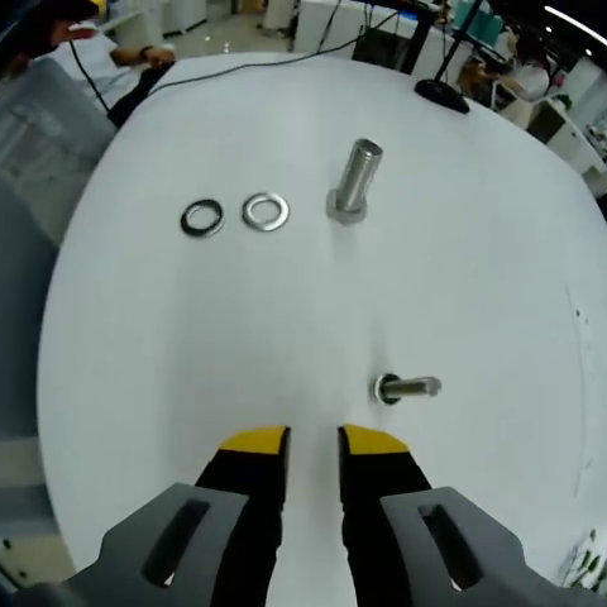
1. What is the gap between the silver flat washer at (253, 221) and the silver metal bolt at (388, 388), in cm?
12.1 cm
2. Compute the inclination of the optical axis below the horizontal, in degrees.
70 deg
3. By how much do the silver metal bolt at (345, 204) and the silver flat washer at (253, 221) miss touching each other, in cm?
2.8 cm
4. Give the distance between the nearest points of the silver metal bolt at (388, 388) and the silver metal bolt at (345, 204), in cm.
10.9 cm
